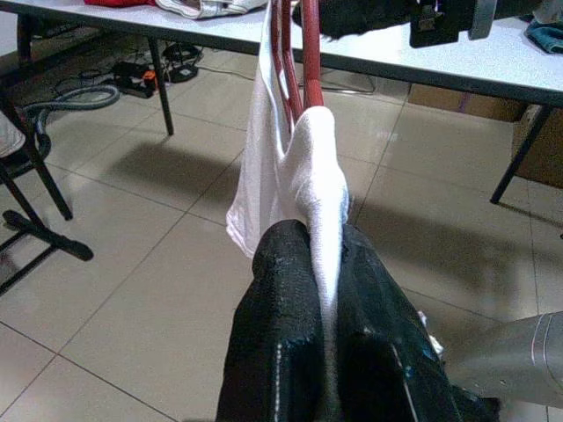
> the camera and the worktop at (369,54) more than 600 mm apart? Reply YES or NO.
NO
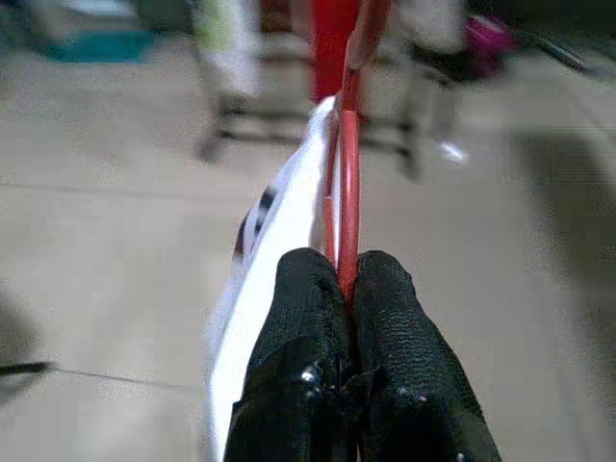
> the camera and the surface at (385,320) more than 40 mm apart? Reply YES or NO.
YES
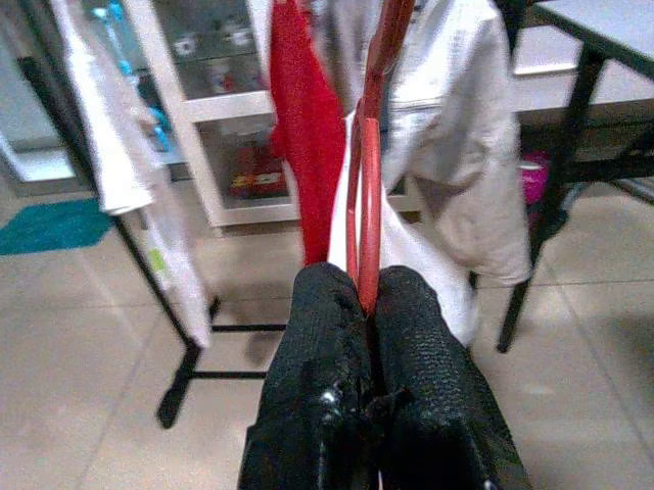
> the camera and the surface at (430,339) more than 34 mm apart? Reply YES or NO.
YES
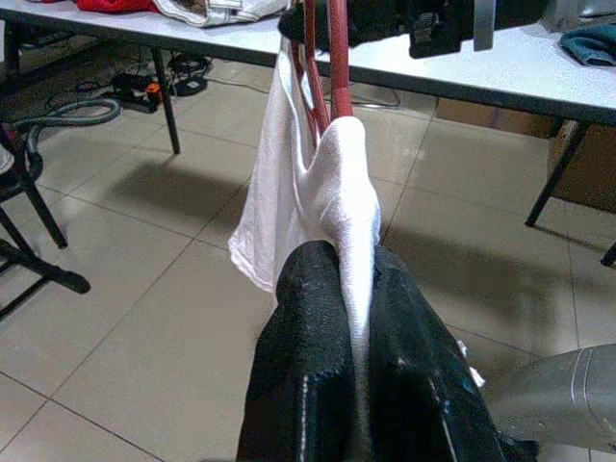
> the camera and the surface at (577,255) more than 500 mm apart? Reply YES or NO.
YES
